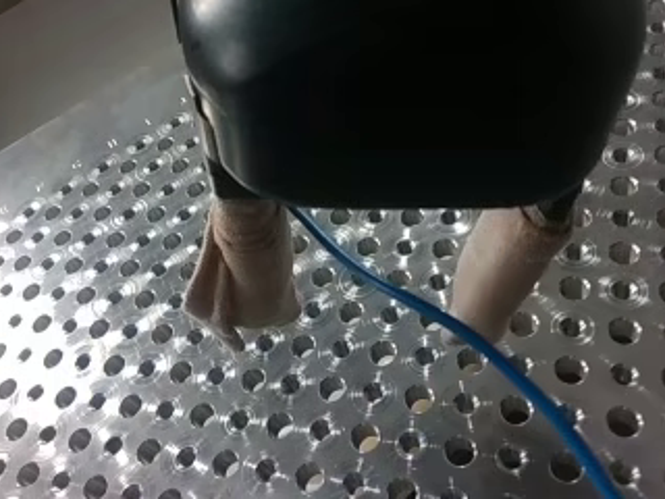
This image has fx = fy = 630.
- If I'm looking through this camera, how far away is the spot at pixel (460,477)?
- 6.8 in
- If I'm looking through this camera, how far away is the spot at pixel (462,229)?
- 8.7 in
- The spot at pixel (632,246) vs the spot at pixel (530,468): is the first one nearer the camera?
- no
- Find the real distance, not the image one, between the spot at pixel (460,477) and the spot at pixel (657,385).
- 2.3 in
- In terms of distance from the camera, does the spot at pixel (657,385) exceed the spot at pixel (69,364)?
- no
